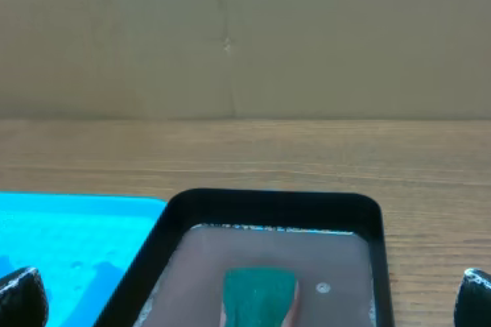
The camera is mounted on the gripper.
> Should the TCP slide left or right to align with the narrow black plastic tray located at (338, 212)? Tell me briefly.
Confirmed: right.
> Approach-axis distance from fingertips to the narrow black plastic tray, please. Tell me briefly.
24.6 cm ahead.
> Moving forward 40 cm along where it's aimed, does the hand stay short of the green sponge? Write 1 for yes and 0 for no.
0
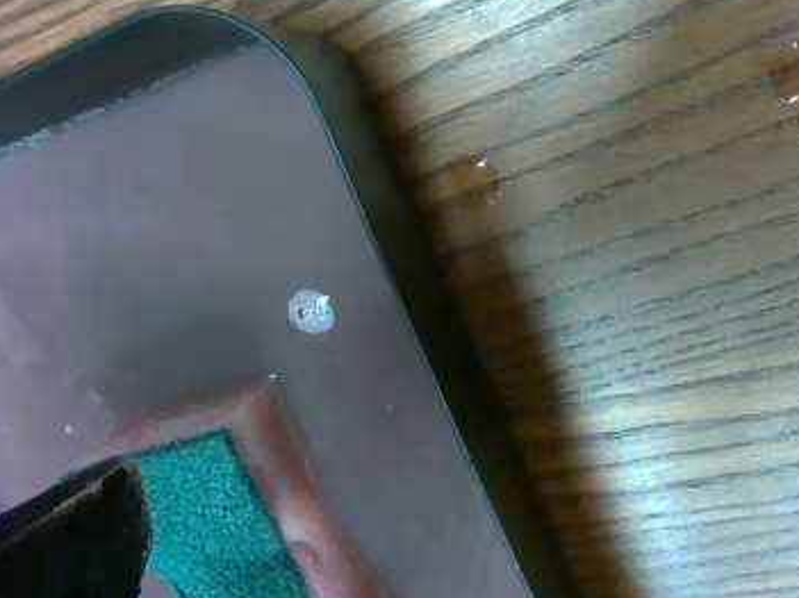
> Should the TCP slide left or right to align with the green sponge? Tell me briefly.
Confirmed: left.
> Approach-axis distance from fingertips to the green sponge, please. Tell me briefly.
7.1 cm ahead.
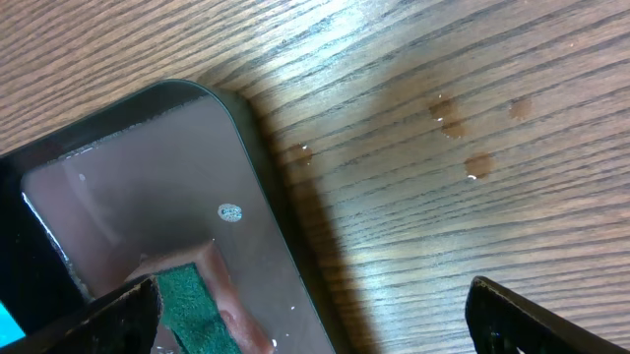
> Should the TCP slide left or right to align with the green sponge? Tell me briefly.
Confirmed: left.
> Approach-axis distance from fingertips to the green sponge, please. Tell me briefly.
6.9 cm ahead.
